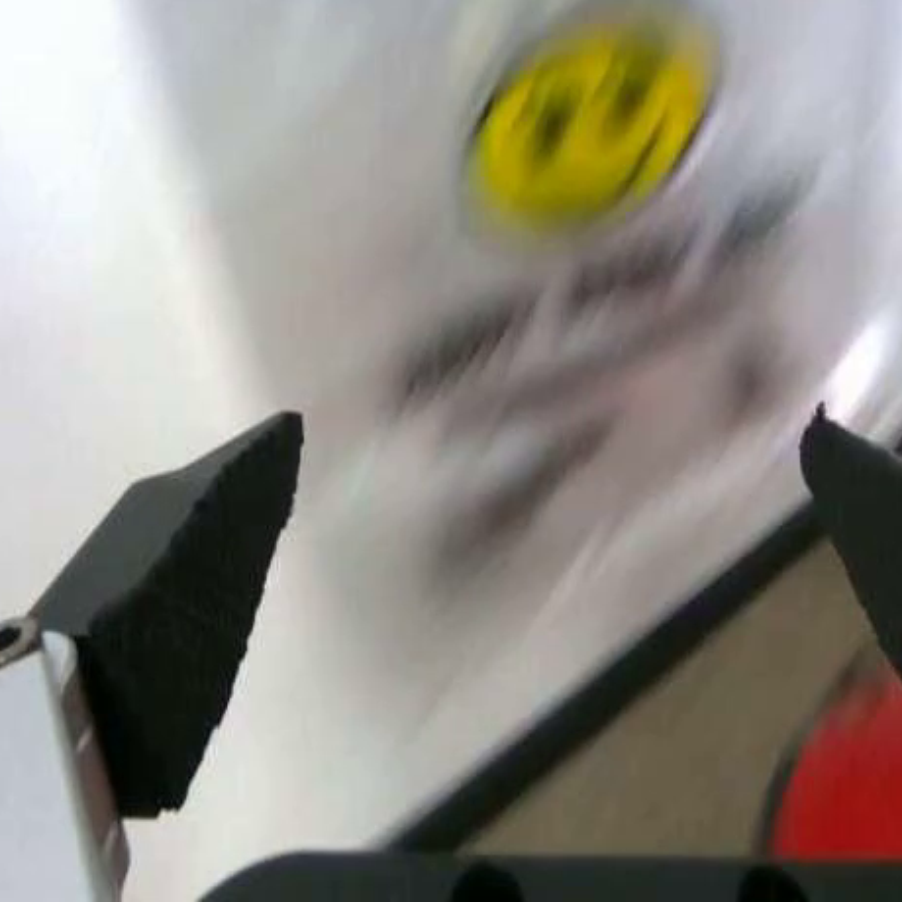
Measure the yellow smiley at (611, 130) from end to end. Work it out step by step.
Real size: about 8.3 cm
Endpoints: (515, 68), (673, 170)
Size in pixels = sqrt((673 - 515)^2 + (170 - 68)^2) = 188 px
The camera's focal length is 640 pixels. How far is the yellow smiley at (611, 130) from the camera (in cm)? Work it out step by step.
Distance = focal length * real size / size in pixels = 640 * 8.3 / 188 = 28.3 cm
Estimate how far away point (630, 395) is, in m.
0.320
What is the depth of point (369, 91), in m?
0.221
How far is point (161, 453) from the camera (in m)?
0.249
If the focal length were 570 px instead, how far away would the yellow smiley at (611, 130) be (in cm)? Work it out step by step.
Distance = focal length * real size / size in pixels = 570 * 8.3 / 188 = 25.2 cm
